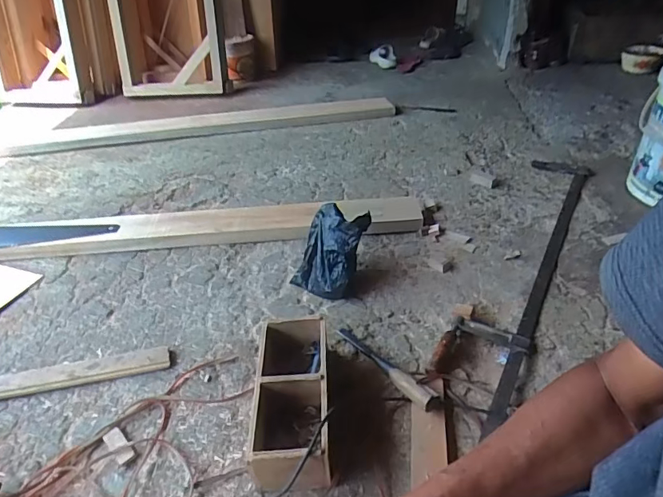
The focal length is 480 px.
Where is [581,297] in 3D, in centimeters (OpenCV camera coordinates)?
(56.9, 11.2, 109.2)

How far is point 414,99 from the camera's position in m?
2.120

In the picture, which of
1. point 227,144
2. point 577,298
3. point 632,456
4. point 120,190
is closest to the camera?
point 632,456

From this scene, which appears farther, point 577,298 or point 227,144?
point 227,144

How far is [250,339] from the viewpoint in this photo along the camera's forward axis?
41.11 inches

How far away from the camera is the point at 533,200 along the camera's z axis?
1444 mm

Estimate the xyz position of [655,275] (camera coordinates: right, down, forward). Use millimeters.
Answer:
(211, 17, 313)

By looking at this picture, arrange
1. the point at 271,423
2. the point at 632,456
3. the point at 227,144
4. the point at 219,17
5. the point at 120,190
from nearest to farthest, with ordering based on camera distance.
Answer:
the point at 632,456 → the point at 271,423 → the point at 120,190 → the point at 227,144 → the point at 219,17

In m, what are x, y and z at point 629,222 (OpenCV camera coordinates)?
(0.805, -0.070, 1.297)

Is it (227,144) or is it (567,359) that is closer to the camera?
(567,359)

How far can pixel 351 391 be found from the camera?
91.2 cm

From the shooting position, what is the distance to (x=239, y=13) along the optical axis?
7.852ft

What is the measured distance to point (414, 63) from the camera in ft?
8.542

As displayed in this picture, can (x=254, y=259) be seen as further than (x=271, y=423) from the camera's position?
Yes

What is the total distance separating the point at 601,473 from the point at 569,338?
72.8cm

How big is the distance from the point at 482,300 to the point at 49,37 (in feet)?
7.651

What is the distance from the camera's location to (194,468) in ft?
2.692

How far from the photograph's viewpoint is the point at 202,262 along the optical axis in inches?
49.75

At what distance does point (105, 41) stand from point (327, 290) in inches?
69.78

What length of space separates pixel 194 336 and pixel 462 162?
1062mm

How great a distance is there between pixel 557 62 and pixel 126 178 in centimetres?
211.9

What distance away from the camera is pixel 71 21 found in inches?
83.73

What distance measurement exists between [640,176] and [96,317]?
149.9 cm
